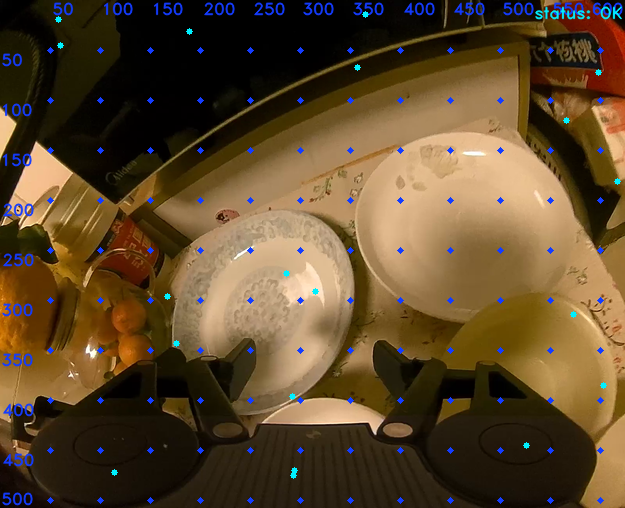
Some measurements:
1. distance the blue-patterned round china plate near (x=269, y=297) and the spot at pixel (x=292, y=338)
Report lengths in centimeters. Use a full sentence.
From the blue-patterned round china plate near (x=269, y=297) to the spot at pixel (x=292, y=338) it is 4.5 centimetres.
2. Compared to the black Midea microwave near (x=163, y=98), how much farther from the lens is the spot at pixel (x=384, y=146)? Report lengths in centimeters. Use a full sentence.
Along the viewing axis, the spot at pixel (x=384, y=146) lies beyond the black Midea microwave near (x=163, y=98) by 11.9 centimetres.
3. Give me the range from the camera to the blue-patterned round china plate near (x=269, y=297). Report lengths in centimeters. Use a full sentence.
From the lens, the blue-patterned round china plate near (x=269, y=297) is about 24.9 centimetres away.
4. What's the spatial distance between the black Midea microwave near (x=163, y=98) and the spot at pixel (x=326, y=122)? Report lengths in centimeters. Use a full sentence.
The distance of the black Midea microwave near (x=163, y=98) from the spot at pixel (x=326, y=122) is about 15.4 centimetres.
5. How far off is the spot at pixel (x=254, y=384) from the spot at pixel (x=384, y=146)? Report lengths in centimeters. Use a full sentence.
A straight line from the spot at pixel (x=384, y=146) to the spot at pixel (x=254, y=384) would be 26.2 centimetres long.
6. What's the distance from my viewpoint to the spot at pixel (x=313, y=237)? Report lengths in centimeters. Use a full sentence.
The spot at pixel (x=313, y=237) lies at roughly 24.0 centimetres from the camera.
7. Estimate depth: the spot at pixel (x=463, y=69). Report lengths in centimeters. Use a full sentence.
The spot at pixel (x=463, y=69) lies at roughly 20.4 centimetres from the camera.
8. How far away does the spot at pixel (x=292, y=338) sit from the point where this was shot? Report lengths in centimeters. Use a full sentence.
Relative to the camera, the spot at pixel (x=292, y=338) sits at a depth of 22.4 centimetres.
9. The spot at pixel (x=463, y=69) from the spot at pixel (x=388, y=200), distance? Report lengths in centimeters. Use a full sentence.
Between the spot at pixel (x=463, y=69) and the spot at pixel (x=388, y=200), the distance is 16.6 centimetres.
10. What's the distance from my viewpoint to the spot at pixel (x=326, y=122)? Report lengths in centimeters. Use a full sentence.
The spot at pixel (x=326, y=122) has a depth from the camera of 25.3 centimetres.
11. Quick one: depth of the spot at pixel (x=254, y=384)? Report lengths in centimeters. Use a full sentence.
In this image, the depth of the spot at pixel (x=254, y=384) is roughly 21.8 centimetres.
